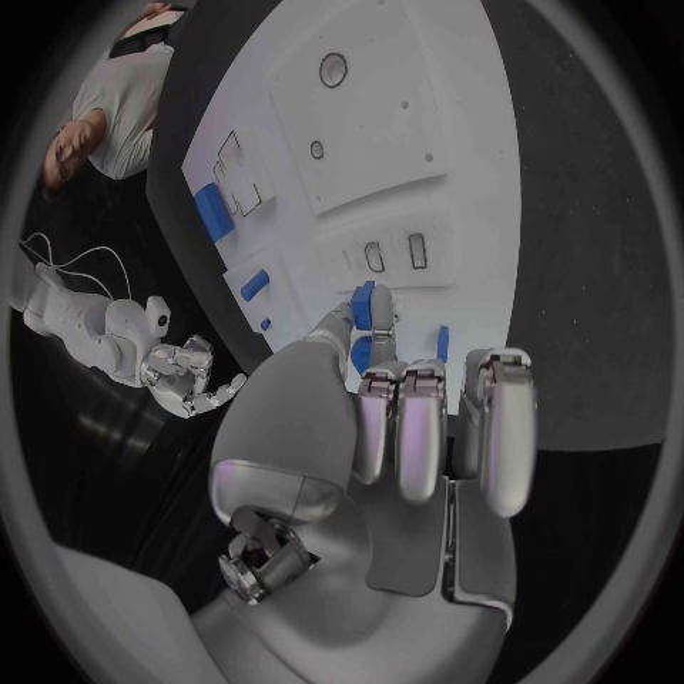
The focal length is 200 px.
farther from camera (point x=346, y=197 vs point x=297, y=234) = point x=297, y=234
range to point x=230, y=198 (inches) = 7.0
point x=275, y=185–point x=261, y=213 distance (inches) = 1.5
camera range to point x=262, y=218 (inches) = 7.5
